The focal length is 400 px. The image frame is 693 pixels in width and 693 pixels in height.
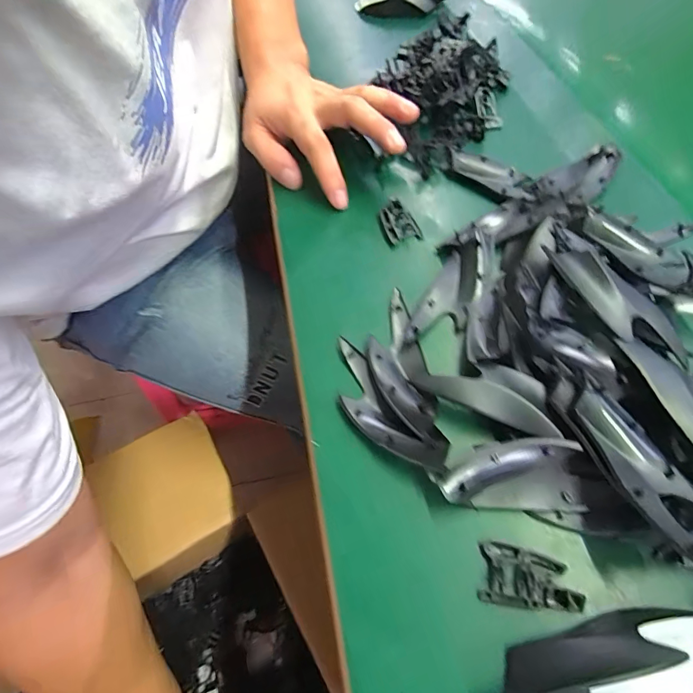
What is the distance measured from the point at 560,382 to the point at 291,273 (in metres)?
0.198

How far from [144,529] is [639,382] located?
573mm

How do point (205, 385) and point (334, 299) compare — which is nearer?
point (334, 299)

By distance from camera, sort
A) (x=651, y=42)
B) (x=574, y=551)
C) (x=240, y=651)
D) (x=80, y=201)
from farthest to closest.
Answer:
(x=651, y=42), (x=240, y=651), (x=80, y=201), (x=574, y=551)

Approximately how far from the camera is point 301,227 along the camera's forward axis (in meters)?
0.337

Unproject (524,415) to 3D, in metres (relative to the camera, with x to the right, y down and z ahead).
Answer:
(0.094, 0.037, 0.213)

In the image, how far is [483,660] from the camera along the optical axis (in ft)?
0.591

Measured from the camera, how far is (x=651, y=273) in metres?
0.245

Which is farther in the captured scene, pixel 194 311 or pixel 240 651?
pixel 240 651

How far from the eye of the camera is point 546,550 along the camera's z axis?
0.650 ft

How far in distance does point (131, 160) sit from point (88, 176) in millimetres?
36

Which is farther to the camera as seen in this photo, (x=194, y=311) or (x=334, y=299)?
(x=194, y=311)

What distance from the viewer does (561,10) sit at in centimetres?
98.6

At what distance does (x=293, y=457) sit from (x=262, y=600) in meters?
0.269

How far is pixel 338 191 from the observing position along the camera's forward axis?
0.327 meters

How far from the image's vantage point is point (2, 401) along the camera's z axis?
21.3cm

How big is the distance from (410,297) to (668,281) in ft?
0.495

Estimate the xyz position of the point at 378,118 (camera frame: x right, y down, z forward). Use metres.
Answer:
(0.025, -0.173, 0.306)

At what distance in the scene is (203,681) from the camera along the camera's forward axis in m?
0.547

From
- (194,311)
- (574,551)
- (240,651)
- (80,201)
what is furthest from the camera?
(240,651)

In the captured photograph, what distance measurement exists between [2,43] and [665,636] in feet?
1.197

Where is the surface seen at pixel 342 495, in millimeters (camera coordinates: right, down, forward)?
(-2, 83, 224)

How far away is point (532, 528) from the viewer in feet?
0.665
